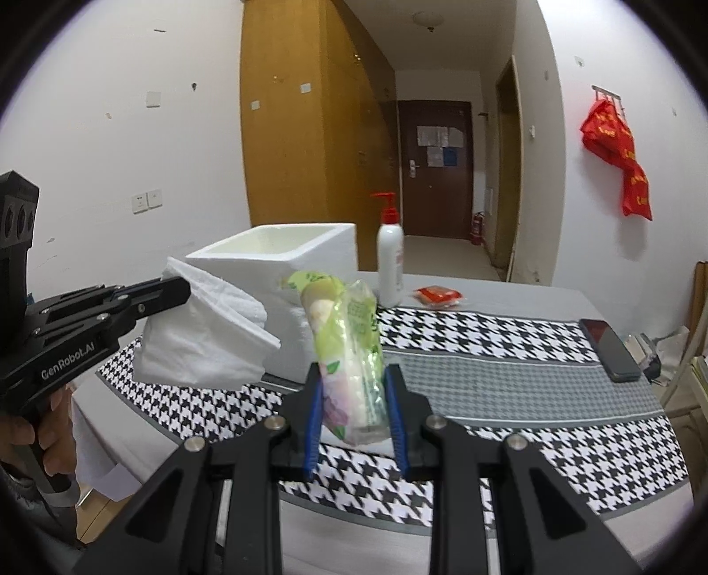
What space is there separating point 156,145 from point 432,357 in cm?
142.1

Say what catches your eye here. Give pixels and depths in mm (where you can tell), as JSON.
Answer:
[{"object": "black phone", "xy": [609, 350]}, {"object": "foam box", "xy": [283, 248]}, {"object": "green plastic tissue pack", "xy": [350, 345], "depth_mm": 111}, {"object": "white pump bottle", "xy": [390, 261], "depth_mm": 440}, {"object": "red packet", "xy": [438, 296], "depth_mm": 461}]

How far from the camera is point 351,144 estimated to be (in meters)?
1.66

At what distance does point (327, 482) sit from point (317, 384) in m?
0.16

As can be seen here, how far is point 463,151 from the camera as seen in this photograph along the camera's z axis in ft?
10.10

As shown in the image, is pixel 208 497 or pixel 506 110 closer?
pixel 208 497

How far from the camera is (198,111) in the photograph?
102.6 centimetres

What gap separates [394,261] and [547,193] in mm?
1355

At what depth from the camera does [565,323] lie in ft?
1.26

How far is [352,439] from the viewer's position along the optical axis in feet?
0.33

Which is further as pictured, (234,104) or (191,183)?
(234,104)

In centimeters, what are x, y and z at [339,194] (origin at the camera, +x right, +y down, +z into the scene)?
(-9.2, -66.5, 160.3)

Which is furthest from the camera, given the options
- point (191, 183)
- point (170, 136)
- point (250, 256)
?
point (191, 183)

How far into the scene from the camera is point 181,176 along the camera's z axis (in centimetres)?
106.7

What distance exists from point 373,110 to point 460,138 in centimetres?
162.6

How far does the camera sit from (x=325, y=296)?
12.4 cm

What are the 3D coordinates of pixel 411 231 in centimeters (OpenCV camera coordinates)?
(83.8, -102.7, 384.4)

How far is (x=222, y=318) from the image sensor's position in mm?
176
